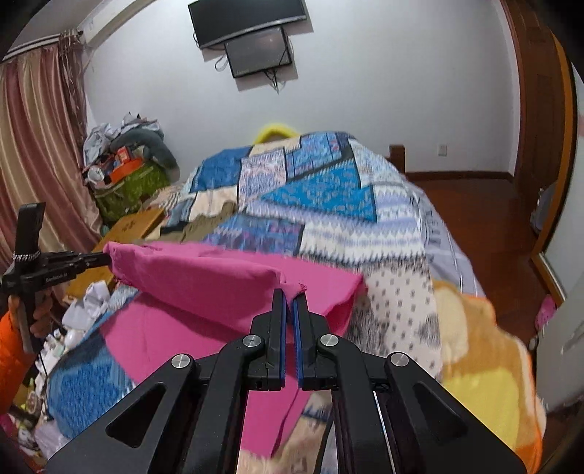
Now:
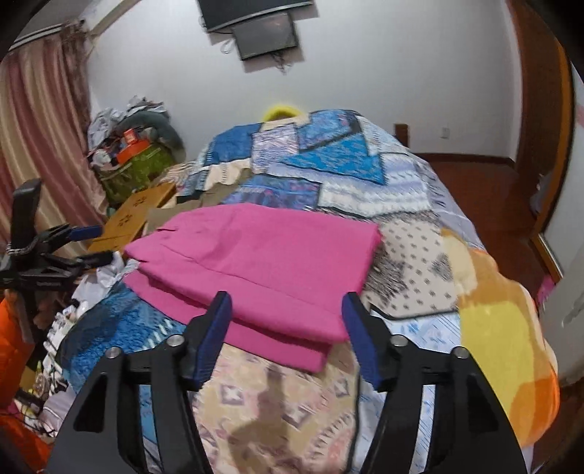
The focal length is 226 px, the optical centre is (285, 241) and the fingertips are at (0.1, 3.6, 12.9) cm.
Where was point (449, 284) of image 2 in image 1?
[435, 351]
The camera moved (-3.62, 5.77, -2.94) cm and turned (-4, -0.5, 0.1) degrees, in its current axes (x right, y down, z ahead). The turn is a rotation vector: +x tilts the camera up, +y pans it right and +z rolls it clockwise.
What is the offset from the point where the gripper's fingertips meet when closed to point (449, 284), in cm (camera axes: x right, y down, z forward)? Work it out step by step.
Match in image 1: (435, 351)
Lens distortion: too large to triangulate
Depth by eye ~ 23.6 cm
Right of the camera ~ 21.5 cm
Down from the camera ~ 5.6 cm
Offset = (right, down, depth) - fingertips = (21.5, 5.6, 23.6) - (0.1, 3.6, 12.9) = (21.4, 2.0, 10.7) cm
Is that point where the fingertips would close? no
